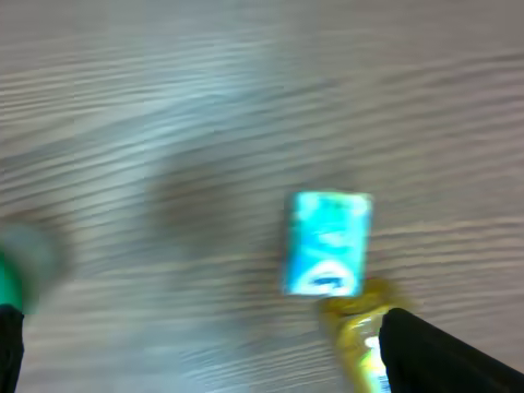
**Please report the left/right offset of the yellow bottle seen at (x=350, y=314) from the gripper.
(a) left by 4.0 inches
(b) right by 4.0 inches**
b

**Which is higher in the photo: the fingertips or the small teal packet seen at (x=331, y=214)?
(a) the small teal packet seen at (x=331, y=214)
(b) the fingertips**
a

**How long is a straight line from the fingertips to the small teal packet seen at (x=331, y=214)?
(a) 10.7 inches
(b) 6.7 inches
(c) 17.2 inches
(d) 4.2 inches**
b

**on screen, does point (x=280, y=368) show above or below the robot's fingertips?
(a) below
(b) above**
a

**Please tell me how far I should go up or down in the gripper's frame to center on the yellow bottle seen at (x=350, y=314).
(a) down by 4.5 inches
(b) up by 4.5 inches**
a

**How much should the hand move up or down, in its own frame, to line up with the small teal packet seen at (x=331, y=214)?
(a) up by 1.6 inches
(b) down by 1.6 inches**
b

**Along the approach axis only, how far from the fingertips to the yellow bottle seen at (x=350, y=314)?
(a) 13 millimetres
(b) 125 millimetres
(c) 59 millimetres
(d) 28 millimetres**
b

